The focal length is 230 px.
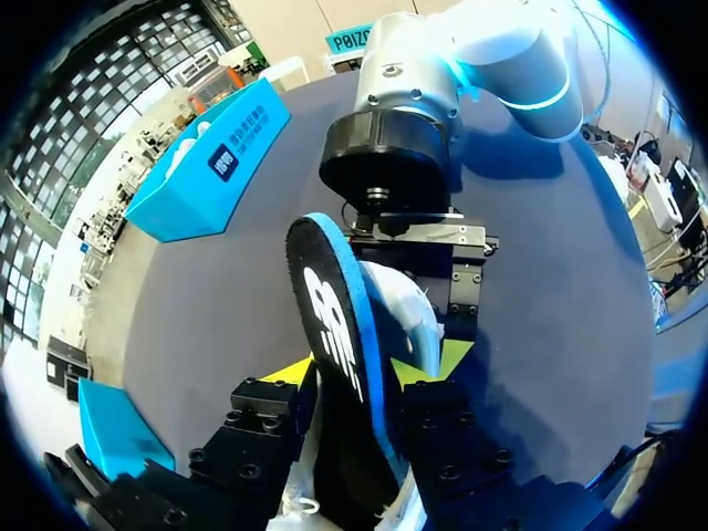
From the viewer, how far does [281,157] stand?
39.9cm

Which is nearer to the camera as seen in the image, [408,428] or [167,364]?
[408,428]

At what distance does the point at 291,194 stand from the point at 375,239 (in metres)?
0.22

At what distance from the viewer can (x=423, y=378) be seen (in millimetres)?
89

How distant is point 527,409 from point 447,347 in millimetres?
115

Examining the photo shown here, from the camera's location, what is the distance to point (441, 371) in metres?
0.12

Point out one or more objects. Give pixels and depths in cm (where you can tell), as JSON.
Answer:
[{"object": "insole", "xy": [337, 321]}, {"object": "shoe", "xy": [408, 315], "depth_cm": 11.1}]

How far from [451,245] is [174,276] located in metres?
0.48

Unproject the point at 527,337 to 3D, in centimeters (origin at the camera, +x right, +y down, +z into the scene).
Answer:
(15.3, 5.8, 15.6)

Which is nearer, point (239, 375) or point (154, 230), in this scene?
point (239, 375)

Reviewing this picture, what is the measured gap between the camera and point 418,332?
11.1 centimetres

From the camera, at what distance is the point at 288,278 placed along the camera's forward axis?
0.27m

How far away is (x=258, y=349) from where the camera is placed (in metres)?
0.24

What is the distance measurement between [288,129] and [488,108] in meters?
0.43

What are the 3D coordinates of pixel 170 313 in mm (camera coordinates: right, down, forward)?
(-327, 77, 324)

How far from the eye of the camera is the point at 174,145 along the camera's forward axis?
1.418ft

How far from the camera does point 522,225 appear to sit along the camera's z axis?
0.20 m

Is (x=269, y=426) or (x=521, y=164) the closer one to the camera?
(x=269, y=426)
